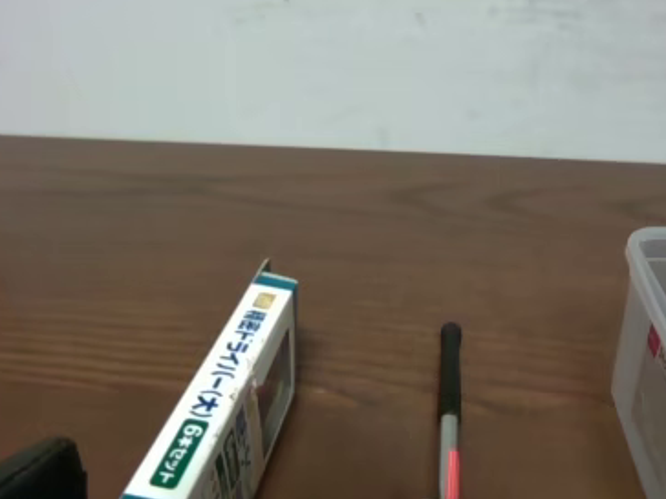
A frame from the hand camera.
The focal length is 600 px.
Find the distance between point x=121, y=373 and the camera. Report lengths in m. Just the number.
Answer:
0.361
How far from point x=419, y=189 is point x=370, y=373 (m)? Just the number.
Answer:
0.242
Which of point x=370, y=373 and point x=114, y=114 is the camera farther from?
Answer:
point x=114, y=114
Point x=28, y=335 vs point x=171, y=64: is the first one nearer the camera?
Answer:
yes
How long would a straight line from point x=28, y=335 to point x=297, y=46 be (m)? Just the number.
Answer:
0.336
